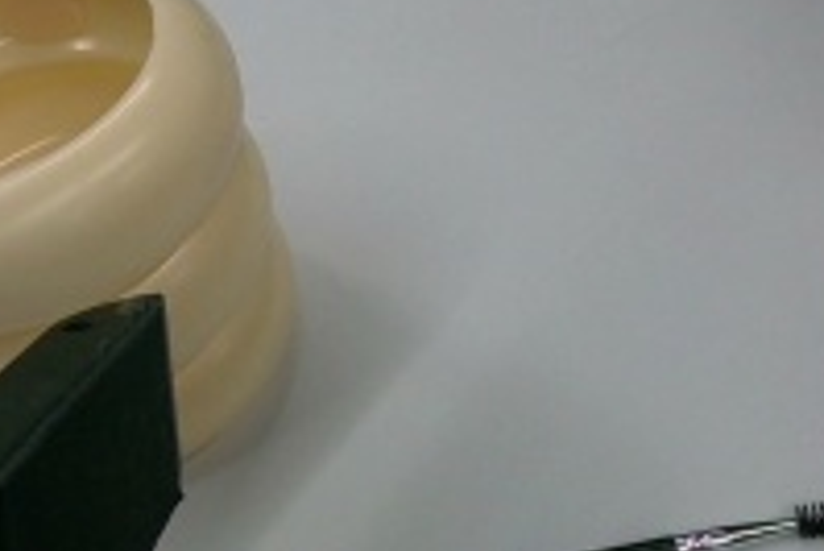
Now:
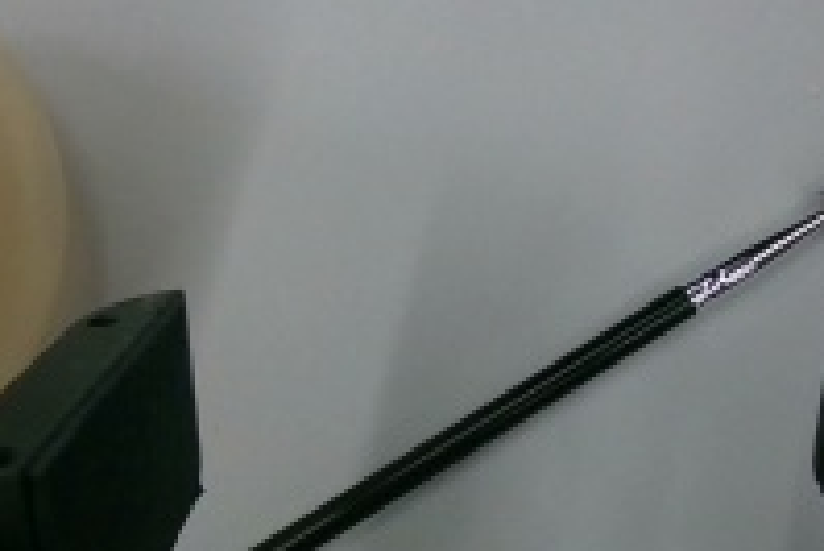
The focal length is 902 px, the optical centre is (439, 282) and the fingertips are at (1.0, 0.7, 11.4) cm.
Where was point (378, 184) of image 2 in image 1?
[488, 403]
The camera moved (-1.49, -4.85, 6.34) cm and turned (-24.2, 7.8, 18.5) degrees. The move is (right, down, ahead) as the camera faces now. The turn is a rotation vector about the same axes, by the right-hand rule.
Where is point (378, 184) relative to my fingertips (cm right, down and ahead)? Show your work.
Match in image 1: (488, 403)
Lens distortion: small
Corrected for the turn = (488, 403) rotated by (24.2, -7.8, -18.5) degrees = (339, 18)
Disparity in y = 18 − 184 = -166 px
Pixels from centre = 18 − 282 = -264 px
Depth = (focal length × move down − pixels from centre × move ahead) / disparity = (902 × (-4.85) − (-264) × 6.34) / (-166) = (-4374.7 − (-1673.76)) / (-166) = -2700.94 / (-166) = 16.3 cm
Right of the camera = (x − centre x) × depth / focal length = (378 − 439) × 16.3 / 902 = -1.1 cm
Down from the camera = (y − centre y) × depth / focal length = (184 − 282) × 16.3 / 902 = -1.8 cm
Offset = (right, down, depth) − fingertips = (-1.1, -1.8, 16.3) − (1.0, 0.7, 11.4) = (-2.1, -2.5, 4.9) cm
Would closing now pinch that exact spot? no
